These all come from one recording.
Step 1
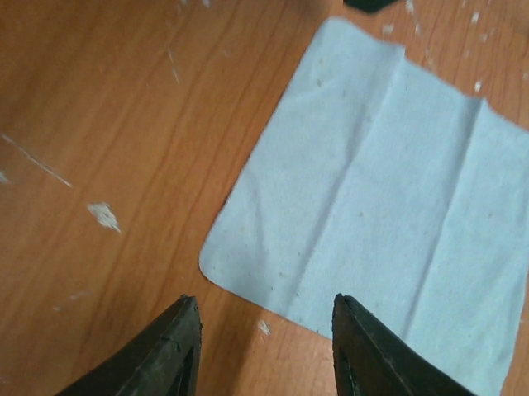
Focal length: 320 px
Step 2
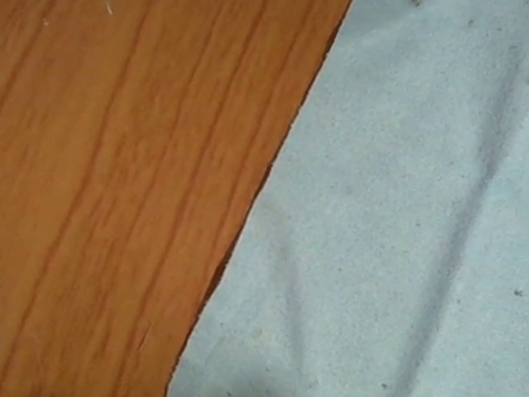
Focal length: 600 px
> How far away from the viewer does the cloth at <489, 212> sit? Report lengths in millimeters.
121
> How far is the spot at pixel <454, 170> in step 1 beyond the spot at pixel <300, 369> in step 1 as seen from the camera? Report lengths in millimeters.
31
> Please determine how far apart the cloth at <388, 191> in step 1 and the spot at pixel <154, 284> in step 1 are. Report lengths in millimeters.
103
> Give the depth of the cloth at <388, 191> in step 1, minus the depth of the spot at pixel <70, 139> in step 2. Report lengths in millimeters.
37
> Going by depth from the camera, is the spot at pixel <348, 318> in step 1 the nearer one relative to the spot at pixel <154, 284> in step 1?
yep
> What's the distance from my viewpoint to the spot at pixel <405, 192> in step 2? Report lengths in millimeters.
118
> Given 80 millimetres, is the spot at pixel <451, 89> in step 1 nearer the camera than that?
nope
